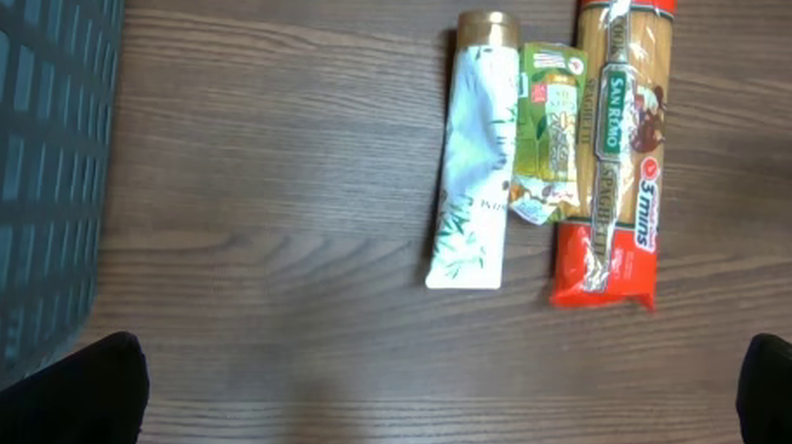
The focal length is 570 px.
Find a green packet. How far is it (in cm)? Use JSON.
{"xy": [544, 200], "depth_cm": 42.8}
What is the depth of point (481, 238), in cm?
41.7
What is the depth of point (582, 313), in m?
0.472
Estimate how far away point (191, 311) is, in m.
0.408
